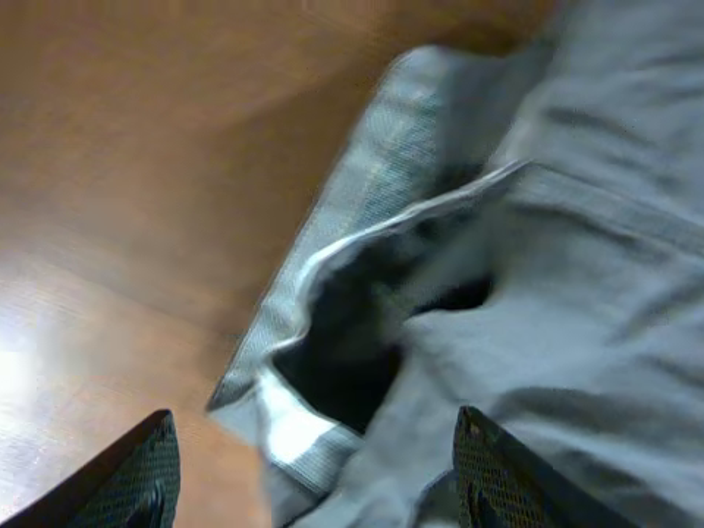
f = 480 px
Q: For the log: distance between the pale waistband at (305, 439) and pixel (616, 182)? Tell me briefly.
A: About 16.4 cm.
Q: How far away from the viewer does the pale waistband at (305, 439) sit? Tell me briefly.
A: The pale waistband at (305, 439) sits about 20.3 cm away.
Q: Need depth of pixel (231, 173) from the camera. Tell me briefly.
A: 23.7 cm from the camera.
Q: What is the distance between the camera and pixel (550, 162)? Tell me briefly.
A: Approximately 19.5 cm.
Q: distance from camera to pixel (341, 484)? Tell me briefly.
A: Close to 20.2 cm.
